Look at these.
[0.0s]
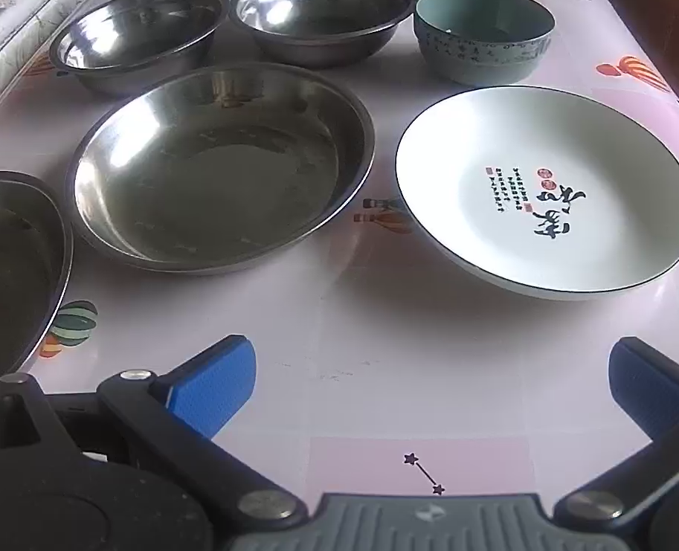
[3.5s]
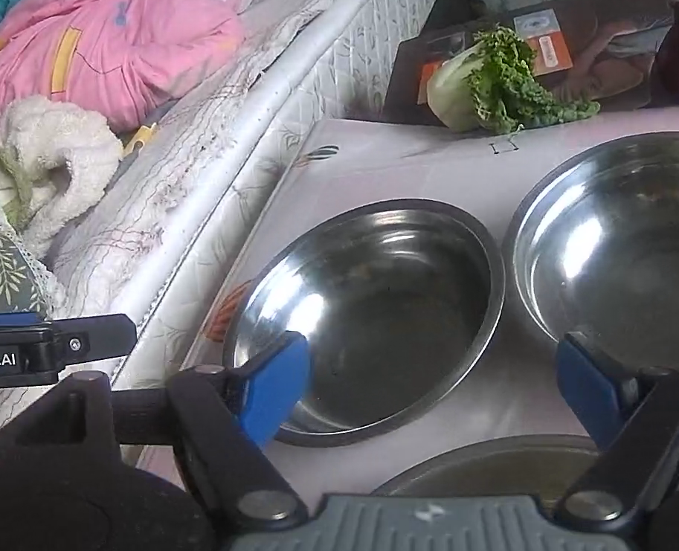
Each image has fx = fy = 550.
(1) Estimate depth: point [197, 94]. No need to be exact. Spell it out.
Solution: twenty-eight inches
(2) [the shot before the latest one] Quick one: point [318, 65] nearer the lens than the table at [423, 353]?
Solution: no
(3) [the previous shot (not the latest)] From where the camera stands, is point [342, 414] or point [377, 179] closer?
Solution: point [342, 414]
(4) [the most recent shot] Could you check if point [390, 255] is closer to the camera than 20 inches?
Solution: yes
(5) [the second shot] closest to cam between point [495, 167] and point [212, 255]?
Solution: point [495, 167]
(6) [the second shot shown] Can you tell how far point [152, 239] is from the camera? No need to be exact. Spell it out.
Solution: twenty inches
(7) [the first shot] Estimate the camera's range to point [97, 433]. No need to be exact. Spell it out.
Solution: three inches
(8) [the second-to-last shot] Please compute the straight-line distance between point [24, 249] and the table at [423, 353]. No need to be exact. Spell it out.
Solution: ten inches
